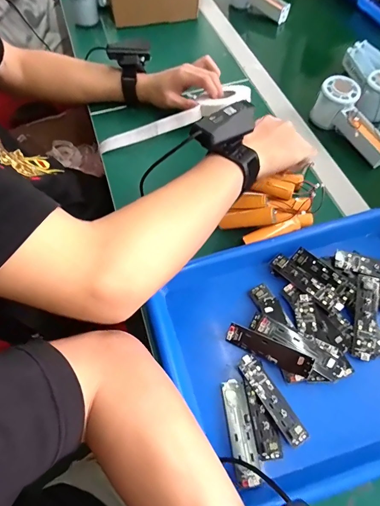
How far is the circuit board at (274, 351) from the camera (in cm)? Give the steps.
Edge pixels: (227, 330), (311, 371)
Physical size ≈ 9.9 cm
Apparent size = √((311 − 227)² + (371 − 330)²) = 93 px
Focal length ≈ 330 px
Depth = focal length × physical size / apparent size = 330 × 9.9 / 93 = 35.1 cm
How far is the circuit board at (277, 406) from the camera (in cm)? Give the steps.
Edge pixels: (242, 356), (301, 443)
Physical size ≈ 10.6 cm
Apparent size = √((301 − 242)² + (443 − 356)²) = 105 px
Depth = focal length × physical size / apparent size = 330 × 10.6 / 105 = 33.3 cm
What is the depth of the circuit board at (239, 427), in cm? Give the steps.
Edge pixels: (233, 379), (251, 488)
Physical size ≈ 10.9 cm
Apparent size = √((251 − 233)² + (488 − 379)²) = 110 px
Depth = focal length × physical size / apparent size = 330 × 10.9 / 110 = 32.7 cm
